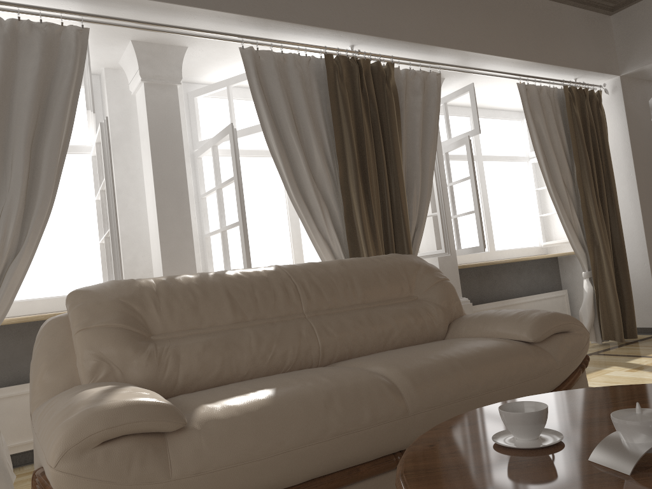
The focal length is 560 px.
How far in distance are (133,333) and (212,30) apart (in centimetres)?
198

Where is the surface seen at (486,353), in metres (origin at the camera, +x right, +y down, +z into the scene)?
(0.61, 0.41, 2.15)

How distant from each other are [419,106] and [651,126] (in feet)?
8.76

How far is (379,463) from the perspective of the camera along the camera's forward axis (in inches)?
70.9

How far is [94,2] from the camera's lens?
2.79 meters

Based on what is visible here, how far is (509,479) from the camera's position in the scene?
1.03m

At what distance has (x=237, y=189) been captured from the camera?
10.9 ft

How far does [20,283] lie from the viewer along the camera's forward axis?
2.58 meters

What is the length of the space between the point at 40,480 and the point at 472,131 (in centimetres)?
388

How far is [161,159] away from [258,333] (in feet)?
5.10

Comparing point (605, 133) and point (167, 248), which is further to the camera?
point (605, 133)

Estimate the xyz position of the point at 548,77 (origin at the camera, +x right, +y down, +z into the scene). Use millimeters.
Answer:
(1901, -1428, 4825)

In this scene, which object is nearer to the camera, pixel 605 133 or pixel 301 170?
pixel 301 170

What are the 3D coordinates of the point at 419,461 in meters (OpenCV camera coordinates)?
(0.20, 0.46, 1.19)

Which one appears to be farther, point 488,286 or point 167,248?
point 488,286

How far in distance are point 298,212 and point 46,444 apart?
7.05 feet

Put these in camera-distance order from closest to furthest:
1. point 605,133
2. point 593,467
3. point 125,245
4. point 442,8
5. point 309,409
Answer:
point 593,467, point 309,409, point 125,245, point 442,8, point 605,133

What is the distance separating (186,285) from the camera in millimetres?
2253

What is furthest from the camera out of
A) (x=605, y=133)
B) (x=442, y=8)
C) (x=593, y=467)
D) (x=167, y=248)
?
(x=605, y=133)

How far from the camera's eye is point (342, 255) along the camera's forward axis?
344 centimetres

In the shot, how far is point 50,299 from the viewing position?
3.35 meters

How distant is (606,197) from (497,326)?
10.1ft

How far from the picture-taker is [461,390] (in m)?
1.98
